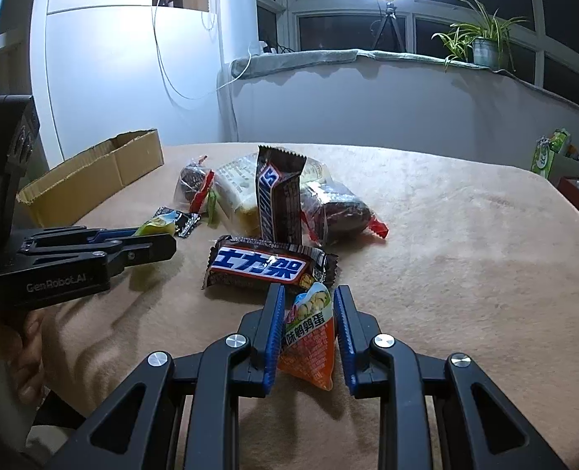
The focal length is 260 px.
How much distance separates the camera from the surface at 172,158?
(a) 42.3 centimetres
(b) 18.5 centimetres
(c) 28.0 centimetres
(a)
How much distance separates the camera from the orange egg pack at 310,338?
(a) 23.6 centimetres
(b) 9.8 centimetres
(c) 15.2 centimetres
(b)
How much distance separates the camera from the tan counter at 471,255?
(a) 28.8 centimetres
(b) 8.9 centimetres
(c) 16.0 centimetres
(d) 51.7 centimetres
(c)
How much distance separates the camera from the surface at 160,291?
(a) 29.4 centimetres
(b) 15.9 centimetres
(b)
